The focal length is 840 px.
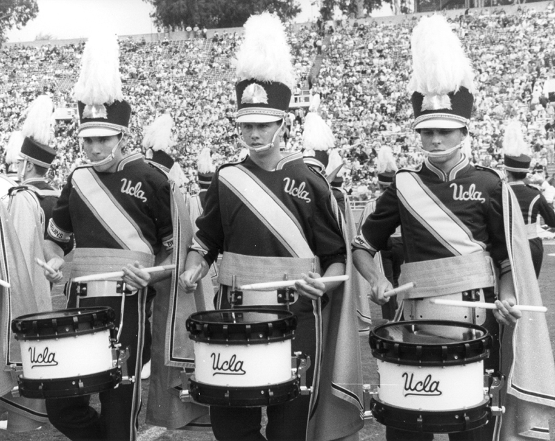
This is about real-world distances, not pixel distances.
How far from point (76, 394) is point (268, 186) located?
4.49ft

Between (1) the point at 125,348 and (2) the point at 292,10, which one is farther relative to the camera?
(2) the point at 292,10

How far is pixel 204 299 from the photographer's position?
4902mm

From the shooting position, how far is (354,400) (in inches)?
168

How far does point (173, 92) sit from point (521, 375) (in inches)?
1097

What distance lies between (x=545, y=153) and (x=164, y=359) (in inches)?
753

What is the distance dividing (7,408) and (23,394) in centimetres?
113

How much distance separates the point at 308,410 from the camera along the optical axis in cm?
407

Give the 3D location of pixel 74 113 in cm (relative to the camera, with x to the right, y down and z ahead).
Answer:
(-699, -368, 2878)

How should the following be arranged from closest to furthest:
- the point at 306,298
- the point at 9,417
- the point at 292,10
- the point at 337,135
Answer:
1. the point at 306,298
2. the point at 9,417
3. the point at 337,135
4. the point at 292,10

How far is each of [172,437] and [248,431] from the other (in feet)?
5.32

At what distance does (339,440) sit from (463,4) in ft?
126

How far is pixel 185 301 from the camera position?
186 inches

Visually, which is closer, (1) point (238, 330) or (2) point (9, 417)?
(1) point (238, 330)

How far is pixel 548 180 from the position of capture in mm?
19953

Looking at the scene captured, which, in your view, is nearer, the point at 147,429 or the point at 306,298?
the point at 306,298

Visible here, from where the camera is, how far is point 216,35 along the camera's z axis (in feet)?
111

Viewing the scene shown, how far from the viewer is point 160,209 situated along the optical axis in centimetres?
467

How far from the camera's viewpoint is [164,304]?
16.6 feet

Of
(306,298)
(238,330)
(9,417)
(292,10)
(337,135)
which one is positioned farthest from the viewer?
(292,10)

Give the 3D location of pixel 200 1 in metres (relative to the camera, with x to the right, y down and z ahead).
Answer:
(-3.91, -11.14, 42.62)

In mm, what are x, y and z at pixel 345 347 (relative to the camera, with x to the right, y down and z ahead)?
(350, 657, 4328)

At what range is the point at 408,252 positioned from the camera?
4188 millimetres
